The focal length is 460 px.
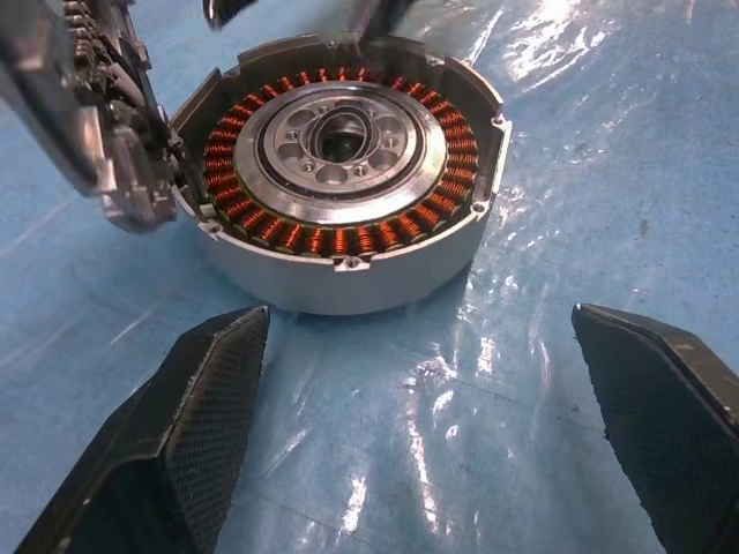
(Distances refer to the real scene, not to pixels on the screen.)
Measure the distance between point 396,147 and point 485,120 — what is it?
0.03 m

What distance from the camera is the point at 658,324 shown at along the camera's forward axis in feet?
0.26

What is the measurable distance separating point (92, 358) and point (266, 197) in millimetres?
64

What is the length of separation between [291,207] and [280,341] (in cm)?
3.7

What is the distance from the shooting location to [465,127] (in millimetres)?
133

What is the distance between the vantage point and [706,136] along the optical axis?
17.1cm

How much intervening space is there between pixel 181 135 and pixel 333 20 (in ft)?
0.45

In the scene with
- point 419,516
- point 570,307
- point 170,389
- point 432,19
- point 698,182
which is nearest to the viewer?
point 170,389

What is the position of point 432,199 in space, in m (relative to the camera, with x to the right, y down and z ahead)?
(0.016, -0.022, 0.119)

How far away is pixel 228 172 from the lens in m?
0.12

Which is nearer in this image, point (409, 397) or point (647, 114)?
point (409, 397)

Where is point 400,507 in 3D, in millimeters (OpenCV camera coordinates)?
(6, 51, 102)

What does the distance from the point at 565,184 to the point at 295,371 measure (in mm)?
111

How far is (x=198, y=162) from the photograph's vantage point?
128 mm

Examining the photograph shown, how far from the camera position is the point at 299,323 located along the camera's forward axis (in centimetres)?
12.6

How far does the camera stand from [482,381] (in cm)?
11.8

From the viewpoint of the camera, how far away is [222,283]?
0.440 ft

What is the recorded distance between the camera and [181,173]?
0.12m

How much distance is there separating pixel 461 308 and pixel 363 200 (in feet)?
0.14

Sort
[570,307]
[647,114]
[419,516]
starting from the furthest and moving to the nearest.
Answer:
1. [647,114]
2. [570,307]
3. [419,516]

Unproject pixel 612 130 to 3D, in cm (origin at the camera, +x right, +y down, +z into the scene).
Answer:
(9.3, -5.8, 17.2)

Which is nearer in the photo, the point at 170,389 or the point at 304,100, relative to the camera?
the point at 170,389

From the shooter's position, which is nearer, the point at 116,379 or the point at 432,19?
the point at 116,379
